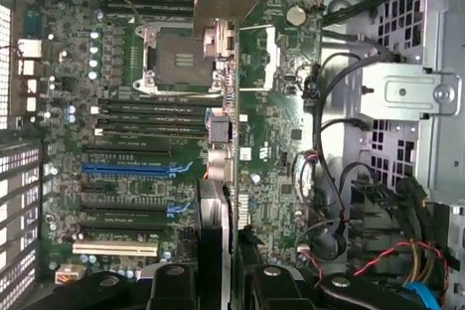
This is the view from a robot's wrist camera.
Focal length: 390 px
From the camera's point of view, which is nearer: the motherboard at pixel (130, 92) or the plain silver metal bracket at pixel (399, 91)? the plain silver metal bracket
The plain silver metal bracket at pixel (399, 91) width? approximately 4.8 cm
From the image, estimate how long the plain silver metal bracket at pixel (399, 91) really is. approximately 8.4 cm
